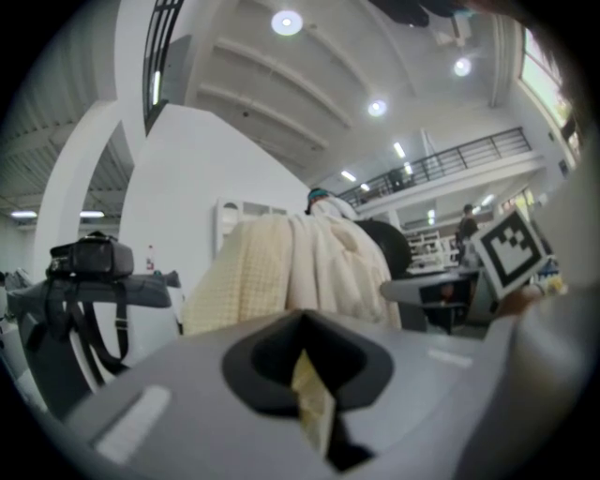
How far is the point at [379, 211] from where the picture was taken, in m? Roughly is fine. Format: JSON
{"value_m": 4.51}
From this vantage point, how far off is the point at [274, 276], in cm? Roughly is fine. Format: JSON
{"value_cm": 15}
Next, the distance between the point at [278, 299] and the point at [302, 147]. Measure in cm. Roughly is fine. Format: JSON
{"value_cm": 688}
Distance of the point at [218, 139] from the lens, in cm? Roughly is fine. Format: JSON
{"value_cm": 173}
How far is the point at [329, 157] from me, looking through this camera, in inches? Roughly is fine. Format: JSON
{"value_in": 237}
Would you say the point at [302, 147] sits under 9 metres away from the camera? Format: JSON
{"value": true}
